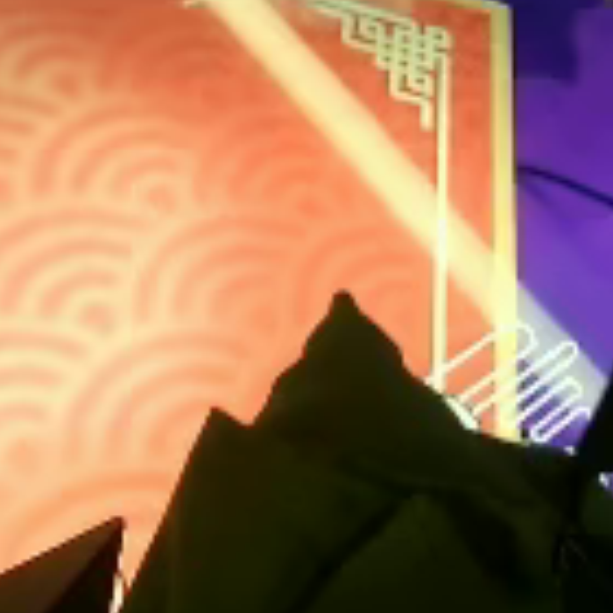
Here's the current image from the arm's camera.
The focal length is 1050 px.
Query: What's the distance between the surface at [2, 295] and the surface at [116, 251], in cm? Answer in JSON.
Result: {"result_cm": 5.5}
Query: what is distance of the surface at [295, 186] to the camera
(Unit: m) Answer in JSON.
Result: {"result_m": 0.520}
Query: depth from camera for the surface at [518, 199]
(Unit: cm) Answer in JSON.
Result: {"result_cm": 56.1}
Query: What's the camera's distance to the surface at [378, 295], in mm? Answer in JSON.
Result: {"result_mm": 501}
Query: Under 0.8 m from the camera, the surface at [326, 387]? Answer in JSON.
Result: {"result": true}
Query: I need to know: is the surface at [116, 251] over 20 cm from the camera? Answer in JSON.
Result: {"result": true}
